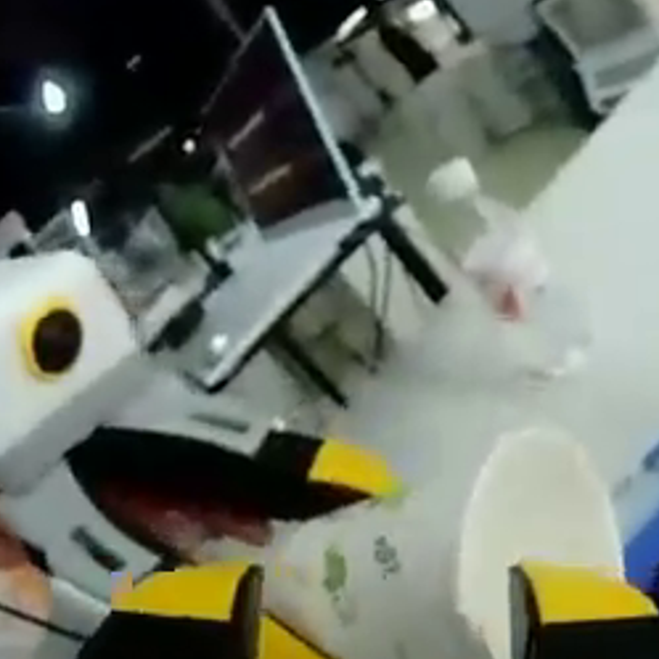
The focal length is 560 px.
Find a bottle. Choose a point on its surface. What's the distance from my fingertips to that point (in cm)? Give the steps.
Where the fingertips would meet: pixel (416, 528), depth ~ 12.8 cm
Bottle: pixel (506, 263), depth ~ 37.5 cm
Forward = object depth - fingertip depth = 37.5 - 12.8 = 24.7 cm
Right of the fingertips ~ 8.2 cm
Down from the fingertips ~ -8.0 cm
Distance = sqrt(forward**2 + right**2 + down**2) = sqrt(24.7**2 + 8.2**2 + (-8.0)**2) = 27.2 cm
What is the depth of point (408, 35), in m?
4.048
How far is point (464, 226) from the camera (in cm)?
38.7
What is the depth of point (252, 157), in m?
0.752
